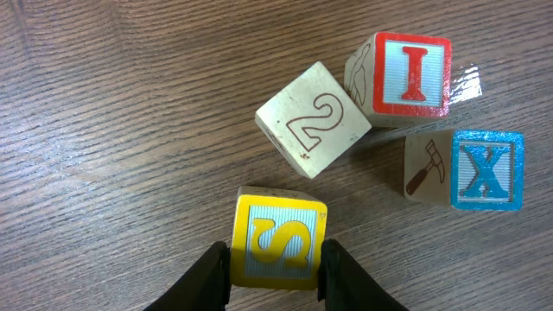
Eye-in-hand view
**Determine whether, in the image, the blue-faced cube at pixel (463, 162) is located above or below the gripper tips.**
above

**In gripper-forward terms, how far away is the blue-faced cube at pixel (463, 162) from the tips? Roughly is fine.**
2 cm

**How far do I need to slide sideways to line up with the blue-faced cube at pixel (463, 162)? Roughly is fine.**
right: 7 cm

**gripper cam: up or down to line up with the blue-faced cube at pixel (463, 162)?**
up

